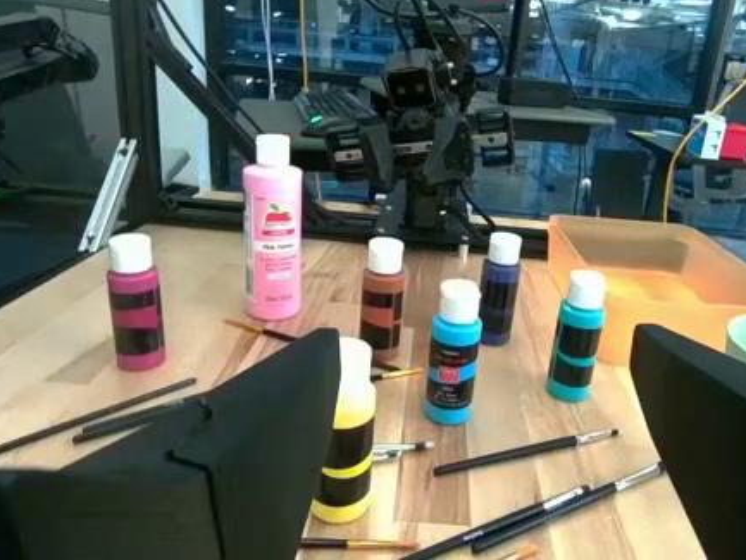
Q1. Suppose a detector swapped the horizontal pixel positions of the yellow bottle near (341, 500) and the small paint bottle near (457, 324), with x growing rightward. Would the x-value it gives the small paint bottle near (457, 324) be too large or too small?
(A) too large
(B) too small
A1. B

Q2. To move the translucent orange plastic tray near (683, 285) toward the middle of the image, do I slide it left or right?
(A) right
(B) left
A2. B

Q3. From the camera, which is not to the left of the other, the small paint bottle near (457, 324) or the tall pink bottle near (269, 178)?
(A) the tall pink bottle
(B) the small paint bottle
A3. B

